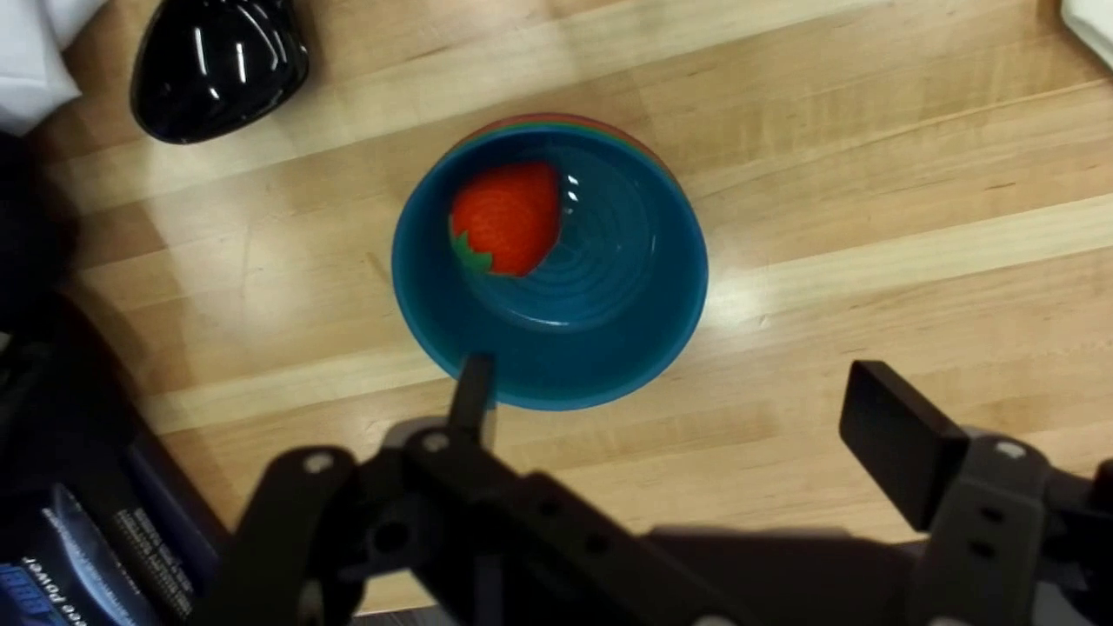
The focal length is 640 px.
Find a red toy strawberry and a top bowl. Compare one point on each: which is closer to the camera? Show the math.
Red toy strawberry: at (508, 220), depth ≈ 24.8 cm
Top bowl: at (600, 369), depth ≈ 28.6 cm
Comparison: 24.8 < 28.6
Closer: red toy strawberry
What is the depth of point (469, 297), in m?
0.303
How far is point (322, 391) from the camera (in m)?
0.358
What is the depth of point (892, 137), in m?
0.279
